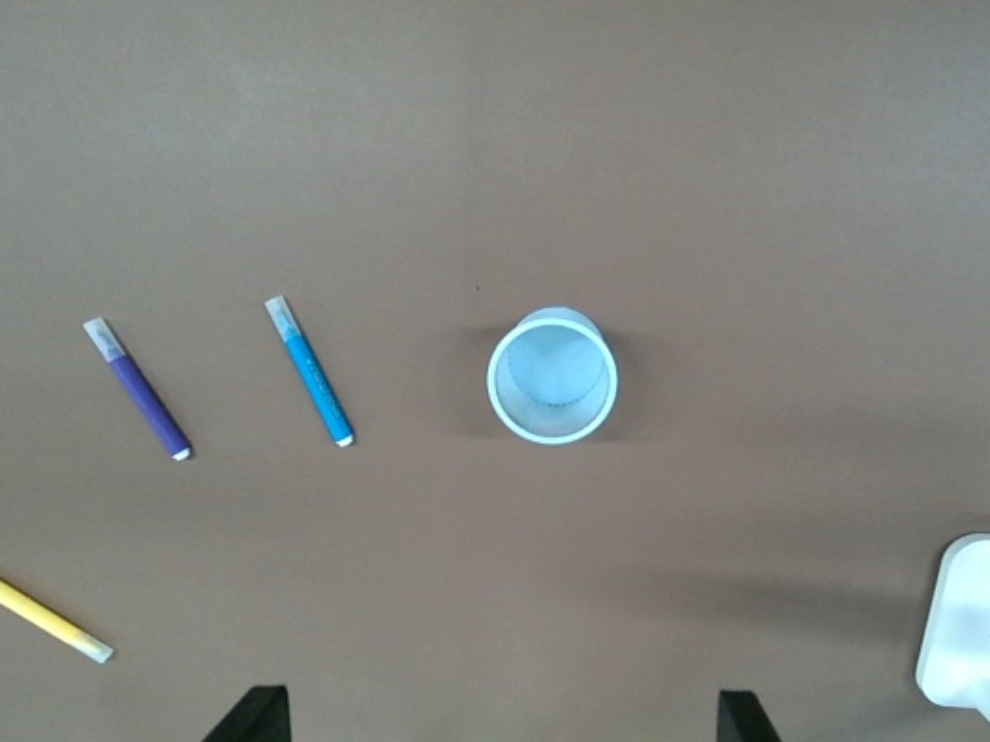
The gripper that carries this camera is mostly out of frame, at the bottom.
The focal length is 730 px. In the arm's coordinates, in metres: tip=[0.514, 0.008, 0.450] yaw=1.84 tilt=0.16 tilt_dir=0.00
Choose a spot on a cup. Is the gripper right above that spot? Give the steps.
Cup: at (553, 374)
Going straight down, the gripper lands at: (564, 373)
Gap right in the picture ≈ -0.009 m
Gap up in the picture ≈ -0.001 m
Picture right, in the arm's axes = (cos(yaw), sin(yaw)) = (cos(1.84), sin(1.84)) = (-0.266, 0.964)
Picture up, in the arm's axes = (-sin(yaw), cos(yaw)) = (-0.964, -0.266)
Move = gap right · picture right + gap up · picture up = -0.009 · (-0.266, 0.964) + (-0.001) · (-0.964, -0.266) = (0.003, -0.008) m
New position = tip + move = (0.514, 0.008) + (0.003, -0.008) = (0.517, 0.000) m
Distance to move = √(0.003² + (-0.008)²) = 0.009 m
Lined up (within 0.02 m)? 0.009 < 0.02, so yes
